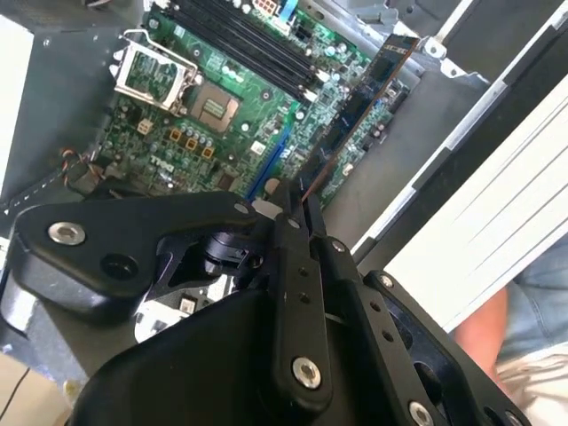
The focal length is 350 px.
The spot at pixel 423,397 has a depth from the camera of 68 mm.
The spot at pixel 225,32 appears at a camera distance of 315 mm.
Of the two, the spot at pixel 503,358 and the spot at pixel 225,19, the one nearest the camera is the spot at pixel 225,19.
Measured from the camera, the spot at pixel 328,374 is 65 mm away.
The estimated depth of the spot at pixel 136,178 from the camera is 392 mm.
